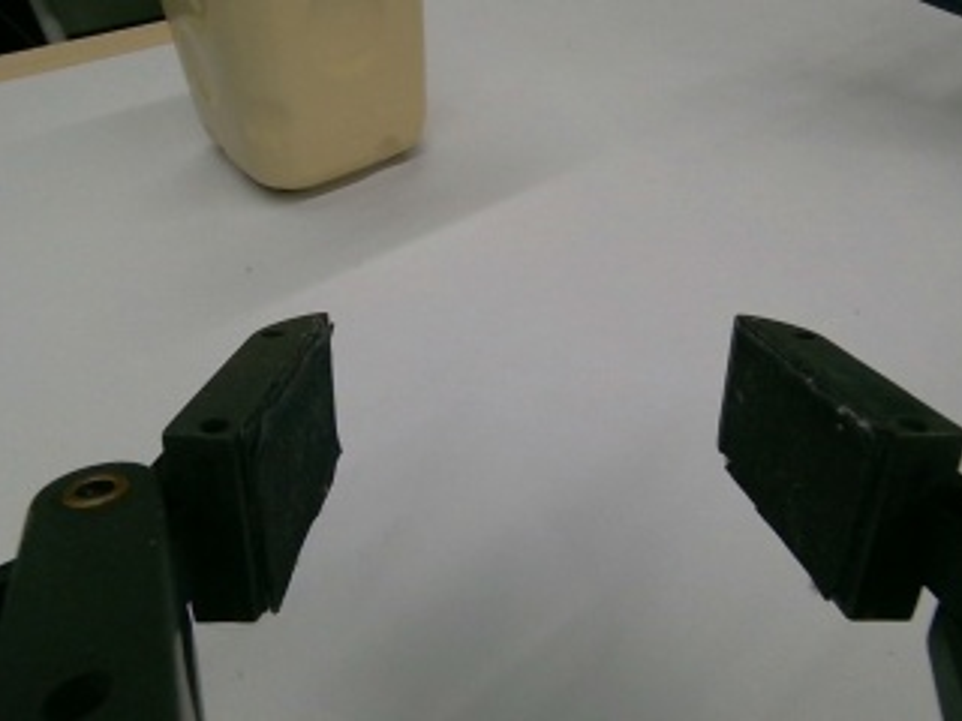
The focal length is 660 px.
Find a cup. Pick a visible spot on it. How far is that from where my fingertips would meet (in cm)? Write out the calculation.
Where the fingertips would meet: at (544, 371), depth ~ 11.2 cm
Cup: at (302, 82), depth ~ 23.2 cm
Forward = object depth - fingertip depth = 23.2 - 11.2 = 12.0 cm
Right of the fingertips ~ -7.6 cm
Down from the fingertips ~ -10.1 cm
Distance = sqrt(forward**2 + right**2 + down**2) = sqrt(12.0**2 + (-7.6)**2 + (-10.1)**2) = 17.4 cm
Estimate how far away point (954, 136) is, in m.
0.311
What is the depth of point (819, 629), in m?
0.147
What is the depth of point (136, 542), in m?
0.063
